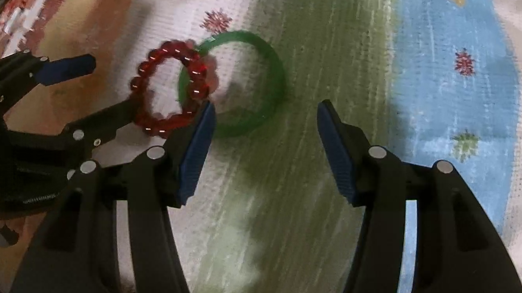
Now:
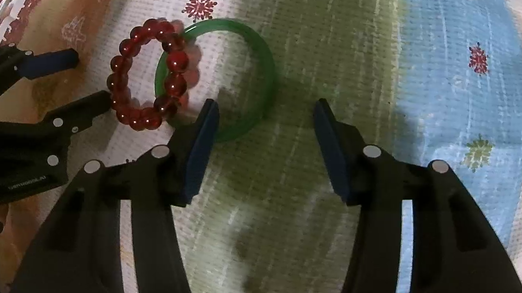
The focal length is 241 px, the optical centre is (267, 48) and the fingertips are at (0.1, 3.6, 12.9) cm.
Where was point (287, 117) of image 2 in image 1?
[295, 114]
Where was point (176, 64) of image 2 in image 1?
[196, 73]
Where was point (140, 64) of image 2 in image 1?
[162, 72]
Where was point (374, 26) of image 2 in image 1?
[369, 36]
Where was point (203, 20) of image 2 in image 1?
[220, 33]
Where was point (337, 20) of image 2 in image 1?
[336, 32]
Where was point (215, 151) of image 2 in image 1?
[231, 146]
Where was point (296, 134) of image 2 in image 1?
[303, 129]
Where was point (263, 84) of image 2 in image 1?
[273, 86]
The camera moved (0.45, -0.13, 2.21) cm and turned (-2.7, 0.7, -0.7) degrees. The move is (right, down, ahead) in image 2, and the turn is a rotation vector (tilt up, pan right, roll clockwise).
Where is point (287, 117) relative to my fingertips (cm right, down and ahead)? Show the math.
Same point in image 1: (295, 114)
Lens distortion: too large to triangulate
Depth ≈ 12.0 cm
Right of the camera ≈ 1.0 cm
Down from the camera ≈ 3.6 cm
Offset = (right, down, depth) − fingertips = (1.0, 3.6, 12.0) − (0.1, 3.6, 12.9) = (0.9, 0.0, -0.9) cm
Would closing now pinch that exact spot? yes
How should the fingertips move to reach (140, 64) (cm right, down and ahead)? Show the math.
Same point in image 1: (162, 72)
Lens distortion: too large to triangulate
Depth ≈ 14.4 cm
Right of the camera ≈ -8.4 cm
Down from the camera ≈ 1.1 cm
Offset = (right, down, depth) − fingertips = (-8.4, 1.1, 14.4) − (0.1, 3.6, 12.9) = (-8.5, -2.5, 1.5) cm
Would closing now pinch that exact spot? no
